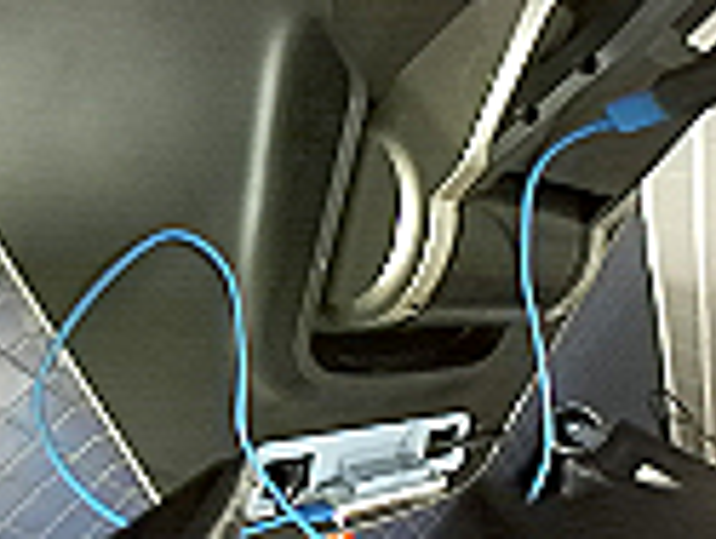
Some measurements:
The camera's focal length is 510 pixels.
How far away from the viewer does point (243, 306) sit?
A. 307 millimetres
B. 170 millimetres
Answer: A
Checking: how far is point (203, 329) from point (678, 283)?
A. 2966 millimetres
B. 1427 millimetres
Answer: B
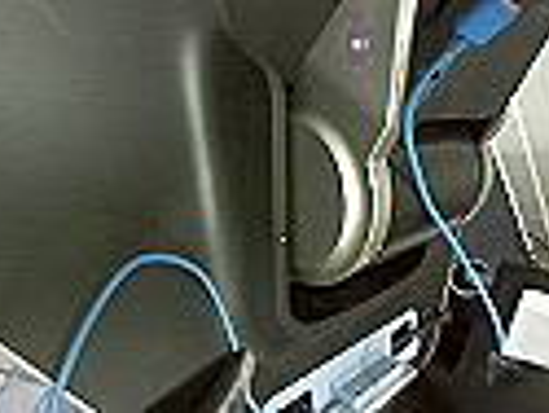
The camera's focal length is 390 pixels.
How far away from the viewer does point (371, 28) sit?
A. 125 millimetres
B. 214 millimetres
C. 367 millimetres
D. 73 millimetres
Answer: B
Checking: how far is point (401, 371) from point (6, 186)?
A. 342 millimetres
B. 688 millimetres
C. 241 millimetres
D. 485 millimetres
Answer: A
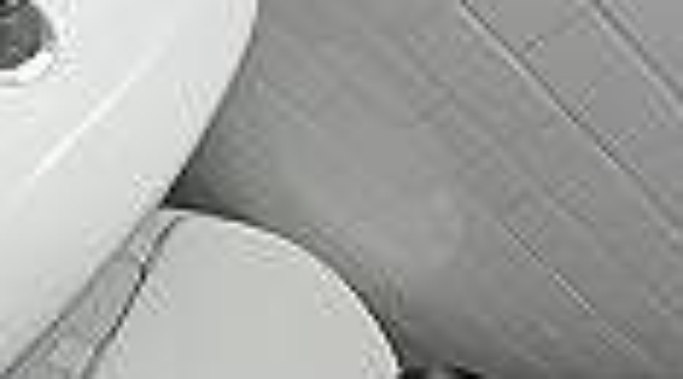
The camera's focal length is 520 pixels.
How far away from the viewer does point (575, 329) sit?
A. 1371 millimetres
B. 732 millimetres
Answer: B
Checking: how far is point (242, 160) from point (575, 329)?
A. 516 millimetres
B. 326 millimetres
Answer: A
